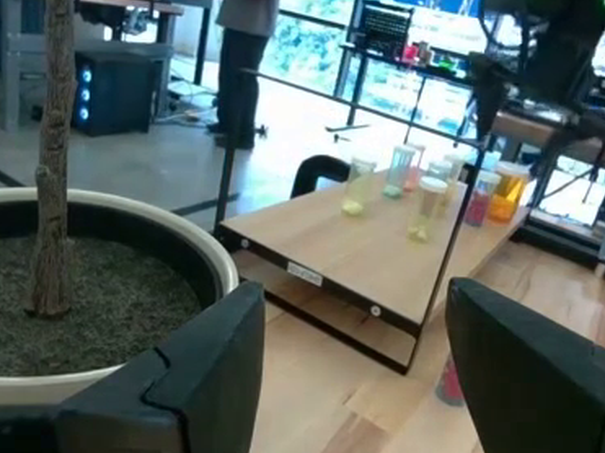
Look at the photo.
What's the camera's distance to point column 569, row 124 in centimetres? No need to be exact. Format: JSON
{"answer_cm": 56}
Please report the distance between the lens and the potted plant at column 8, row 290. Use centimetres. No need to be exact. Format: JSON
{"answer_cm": 19}
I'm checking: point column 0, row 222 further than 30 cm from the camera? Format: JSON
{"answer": false}
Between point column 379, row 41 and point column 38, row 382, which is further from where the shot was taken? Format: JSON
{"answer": "point column 379, row 41"}
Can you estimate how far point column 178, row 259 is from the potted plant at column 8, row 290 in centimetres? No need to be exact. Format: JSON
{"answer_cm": 7}
